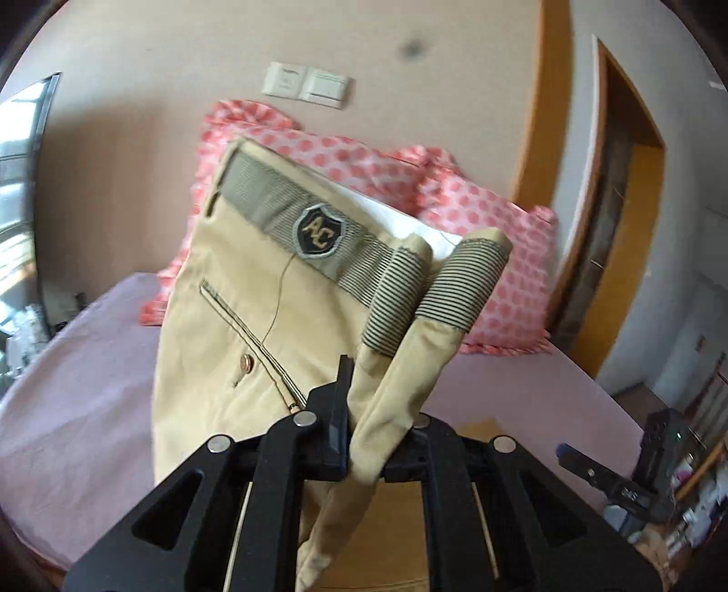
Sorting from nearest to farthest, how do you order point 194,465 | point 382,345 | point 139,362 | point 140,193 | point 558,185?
point 194,465 < point 382,345 < point 139,362 < point 140,193 < point 558,185

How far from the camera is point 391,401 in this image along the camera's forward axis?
73 mm

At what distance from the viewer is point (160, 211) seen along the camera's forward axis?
1.639ft

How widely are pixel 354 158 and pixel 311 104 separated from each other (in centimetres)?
17.1

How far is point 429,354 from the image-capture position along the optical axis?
7.3 centimetres

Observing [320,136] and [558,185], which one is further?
[558,185]

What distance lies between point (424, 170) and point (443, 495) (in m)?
0.625

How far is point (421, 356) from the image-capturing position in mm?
74

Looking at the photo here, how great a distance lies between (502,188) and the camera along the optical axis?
26.32 inches

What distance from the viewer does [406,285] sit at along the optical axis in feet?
0.262

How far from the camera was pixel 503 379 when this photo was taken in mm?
500

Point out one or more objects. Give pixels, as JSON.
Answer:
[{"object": "orange-framed doorway", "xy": [633, 181]}, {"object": "beige pants", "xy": [237, 328]}]

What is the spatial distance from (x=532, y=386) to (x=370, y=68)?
78.1 centimetres

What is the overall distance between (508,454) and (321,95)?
2.120 ft

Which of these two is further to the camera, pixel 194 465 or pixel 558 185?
pixel 558 185

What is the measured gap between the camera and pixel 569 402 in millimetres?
459

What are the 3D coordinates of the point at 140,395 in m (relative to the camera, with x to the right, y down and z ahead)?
(-0.266, 0.116, 0.240)

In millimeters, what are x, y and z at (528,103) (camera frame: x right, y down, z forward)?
(487, -571, 563)
